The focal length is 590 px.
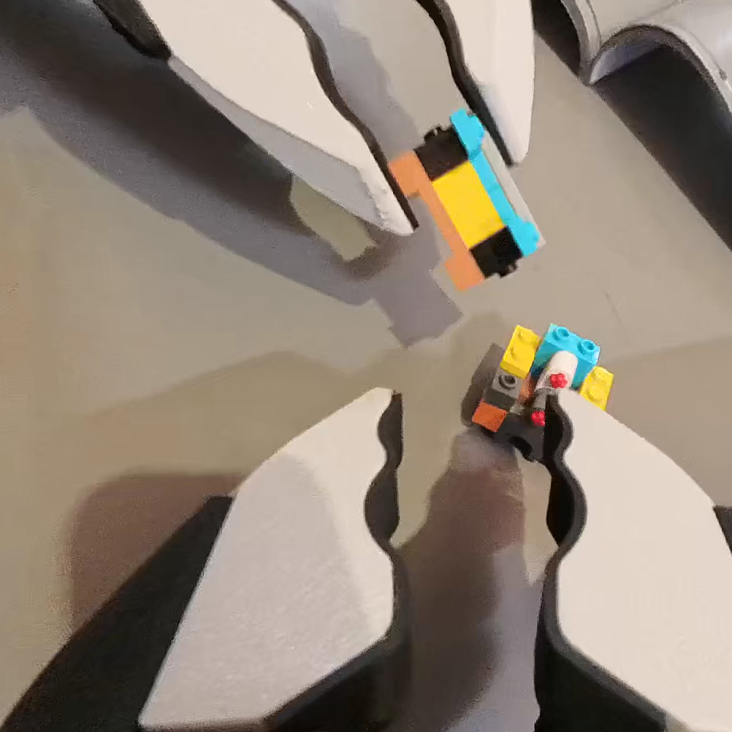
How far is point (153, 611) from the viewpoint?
0.078 m

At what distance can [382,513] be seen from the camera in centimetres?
10.1

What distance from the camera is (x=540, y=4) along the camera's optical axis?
9.95 inches

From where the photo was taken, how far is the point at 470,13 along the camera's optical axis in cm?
12.2

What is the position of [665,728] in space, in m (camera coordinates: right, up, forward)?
(0.032, -0.039, 0.054)

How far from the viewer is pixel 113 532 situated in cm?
15.5

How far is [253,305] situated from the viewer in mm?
185

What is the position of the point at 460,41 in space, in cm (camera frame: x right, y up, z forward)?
(2.1, 6.3, 12.4)

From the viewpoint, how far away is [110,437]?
0.543 feet

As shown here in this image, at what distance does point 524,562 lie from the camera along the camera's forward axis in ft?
0.512

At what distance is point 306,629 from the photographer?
7.2 cm
